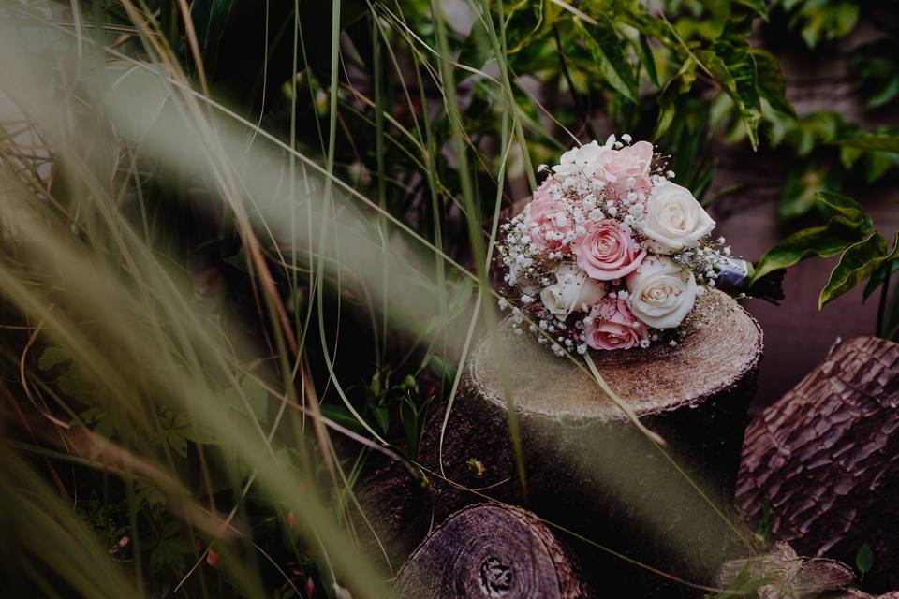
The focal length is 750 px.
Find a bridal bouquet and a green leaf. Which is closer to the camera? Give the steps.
Bridal bouquet: pixel (609, 253), depth ≈ 66.8 cm
Green leaf: pixel (805, 247), depth ≈ 81.5 cm
Comparison: 66.8 < 81.5
Closer to the camera: bridal bouquet
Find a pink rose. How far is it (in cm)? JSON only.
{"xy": [547, 219], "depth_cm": 69.8}
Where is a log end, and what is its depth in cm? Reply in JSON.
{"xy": [623, 369], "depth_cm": 67.8}
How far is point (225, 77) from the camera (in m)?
0.702
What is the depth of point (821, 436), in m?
0.813
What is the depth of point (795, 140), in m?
1.118
